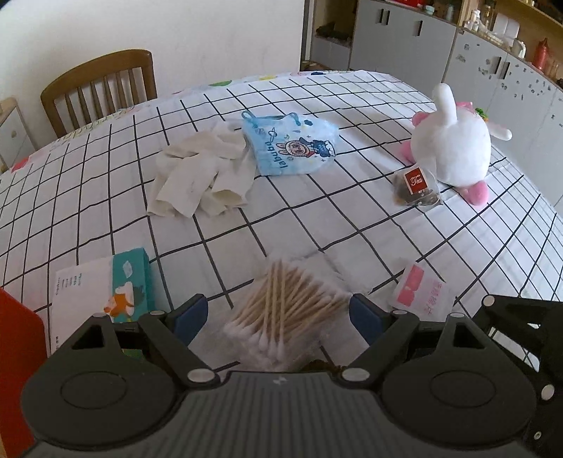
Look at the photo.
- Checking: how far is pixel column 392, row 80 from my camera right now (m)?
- 0.461 m
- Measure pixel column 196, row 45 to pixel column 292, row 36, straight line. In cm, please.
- 45.3 cm
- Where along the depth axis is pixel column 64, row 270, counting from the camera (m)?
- 0.148 m
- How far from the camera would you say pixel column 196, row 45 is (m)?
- 0.804 m
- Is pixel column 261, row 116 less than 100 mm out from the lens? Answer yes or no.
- No
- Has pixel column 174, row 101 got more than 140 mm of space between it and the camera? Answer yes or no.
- Yes
